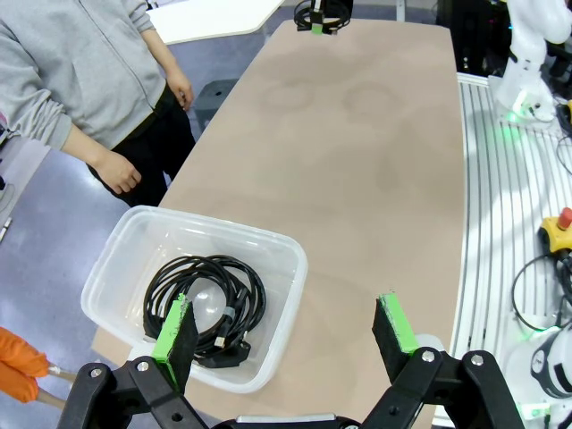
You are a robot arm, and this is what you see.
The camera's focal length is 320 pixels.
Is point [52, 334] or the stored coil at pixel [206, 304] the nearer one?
stored coil at pixel [206, 304]
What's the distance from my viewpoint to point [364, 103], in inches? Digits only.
27.8
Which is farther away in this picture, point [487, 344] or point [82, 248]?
point [82, 248]
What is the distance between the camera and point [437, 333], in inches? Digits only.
16.6
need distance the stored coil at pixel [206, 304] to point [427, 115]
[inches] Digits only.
23.5
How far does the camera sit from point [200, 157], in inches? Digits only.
28.2
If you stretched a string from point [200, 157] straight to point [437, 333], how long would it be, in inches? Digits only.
23.5
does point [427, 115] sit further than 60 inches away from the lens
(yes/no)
No.
